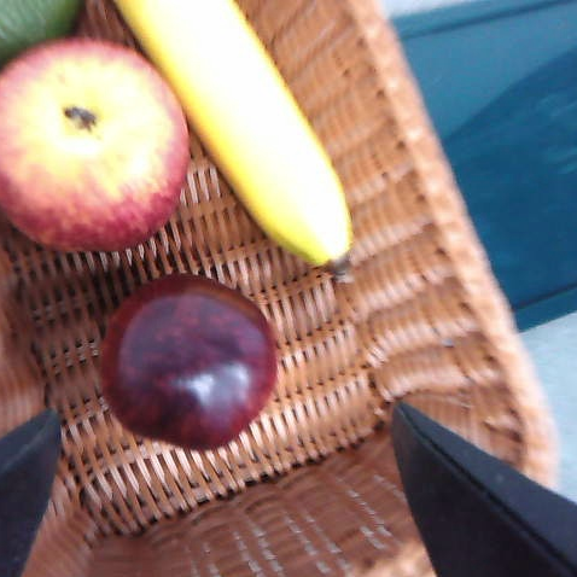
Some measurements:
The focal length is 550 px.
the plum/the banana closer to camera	plum
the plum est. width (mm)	59
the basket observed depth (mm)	203
